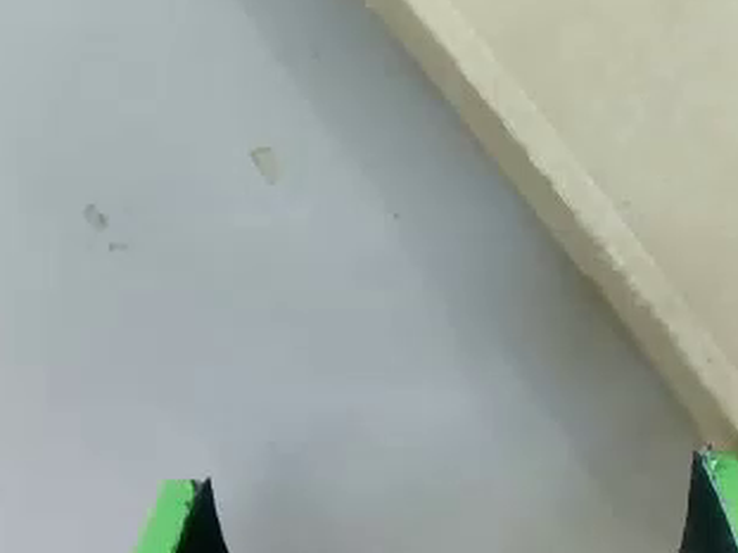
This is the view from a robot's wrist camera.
Pixel column 138, row 499 sits 25.4 centimeters from the camera.
Pixel column 395, row 466 has a depth from the camera of 23.9 centimeters.
The 3D distance between pixel column 3, row 326 and pixel column 138, row 499 comes to 7.3 centimeters.
The actual distance between pixel column 679, row 124 and pixel column 297, row 449 is close to 15.2 centimeters.
The estimated depth of pixel column 679, row 124 from the camera is 13.3 centimeters.
